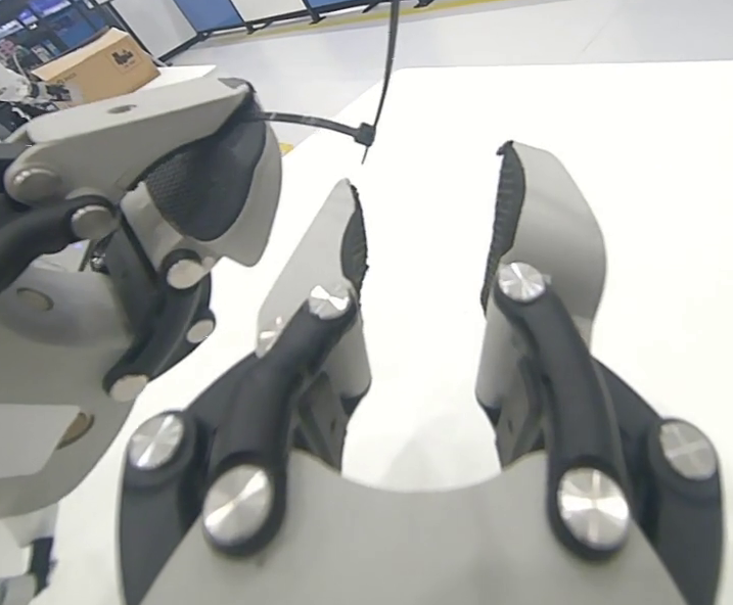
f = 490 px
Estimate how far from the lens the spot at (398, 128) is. Around 50.2 cm.
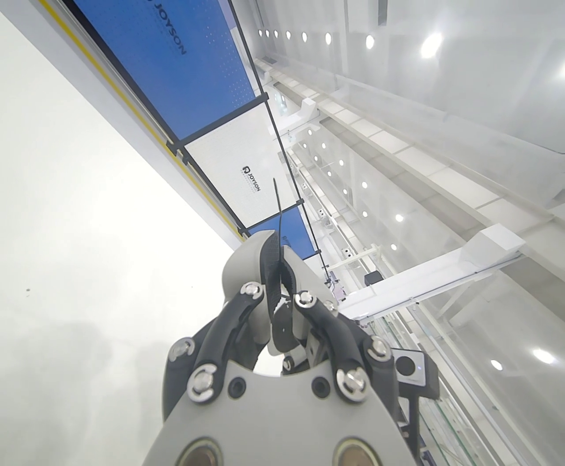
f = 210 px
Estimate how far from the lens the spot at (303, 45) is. Around 692.0 cm.
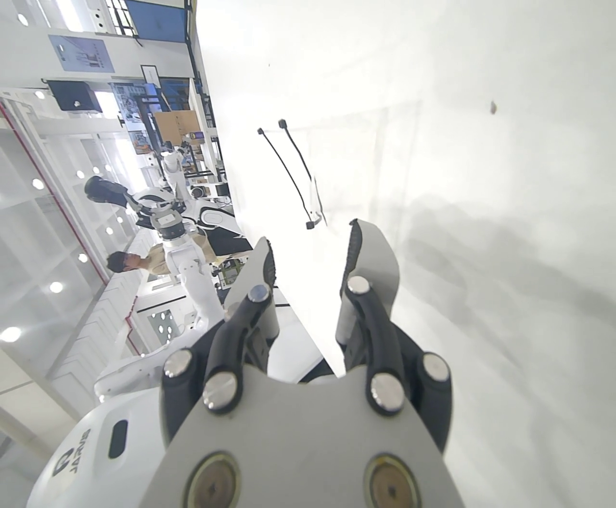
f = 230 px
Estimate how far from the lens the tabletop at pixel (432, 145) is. Around 10.5 cm.
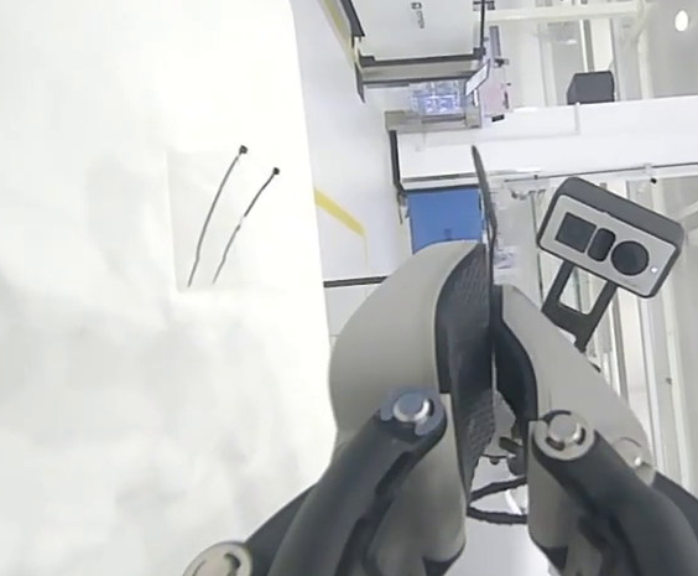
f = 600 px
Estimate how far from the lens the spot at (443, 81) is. Around 420.1 cm.
